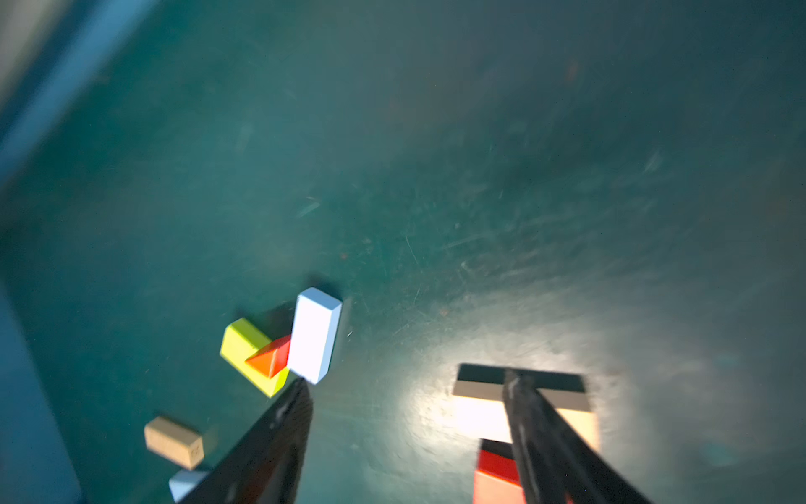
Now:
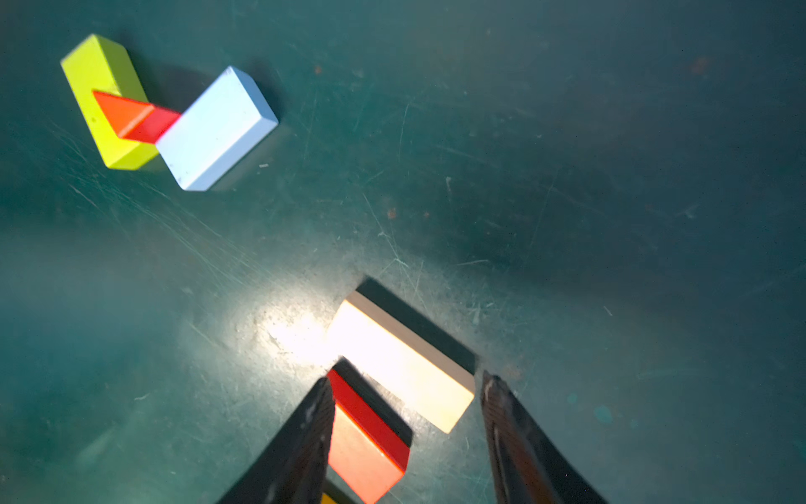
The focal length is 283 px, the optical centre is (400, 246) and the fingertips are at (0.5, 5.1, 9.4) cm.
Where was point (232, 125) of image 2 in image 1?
[320, 324]
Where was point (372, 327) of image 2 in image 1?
[483, 402]
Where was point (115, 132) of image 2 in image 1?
[266, 377]
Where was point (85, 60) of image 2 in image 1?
[231, 344]
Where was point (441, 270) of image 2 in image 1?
[503, 327]
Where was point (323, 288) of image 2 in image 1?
[435, 391]
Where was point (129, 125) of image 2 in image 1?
[271, 366]
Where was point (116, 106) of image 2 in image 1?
[260, 360]
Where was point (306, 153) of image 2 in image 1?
[368, 309]
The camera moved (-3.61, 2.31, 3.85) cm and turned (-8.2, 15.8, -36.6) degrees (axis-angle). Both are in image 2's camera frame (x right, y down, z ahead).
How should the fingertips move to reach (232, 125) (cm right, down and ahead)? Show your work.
Same point in image 1: (320, 324)
Lens distortion: small, but non-square pixels can throw off triangulation
Estimated depth ≈ 14.0 cm
Right of the camera ≈ -8.3 cm
Down from the camera ≈ -5.6 cm
From the fingertips = (right, down, depth) − fingertips = (-8.3, -5.6, 14.0) − (0.5, 5.1, 9.4) = (-8.8, -10.7, 4.6) cm
Between the fingers? no
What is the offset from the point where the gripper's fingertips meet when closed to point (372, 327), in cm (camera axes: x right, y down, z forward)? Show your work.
Same point in image 1: (483, 402)
Lens distortion: small, but non-square pixels can throw off triangulation
Estimated depth ≈ 14.0 cm
Right of the camera ≈ -1.3 cm
Down from the camera ≈ 3.8 cm
From the fingertips = (right, down, depth) − fingertips = (-1.3, 3.8, 14.0) − (0.5, 5.1, 9.4) = (-1.8, -1.3, 4.6) cm
Between the fingers? no
